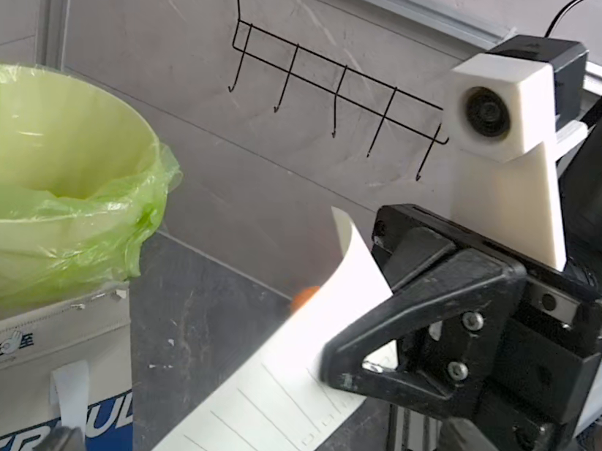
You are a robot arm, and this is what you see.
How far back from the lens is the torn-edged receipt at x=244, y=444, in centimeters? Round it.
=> 17 centimeters
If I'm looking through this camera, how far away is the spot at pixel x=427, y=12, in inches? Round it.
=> 25 inches
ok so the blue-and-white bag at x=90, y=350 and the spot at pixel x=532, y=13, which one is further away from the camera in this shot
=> the spot at pixel x=532, y=13
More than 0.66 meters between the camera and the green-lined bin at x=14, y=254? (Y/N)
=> N
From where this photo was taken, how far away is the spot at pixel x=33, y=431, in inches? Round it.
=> 14 inches
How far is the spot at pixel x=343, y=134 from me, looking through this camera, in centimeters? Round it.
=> 76 centimeters
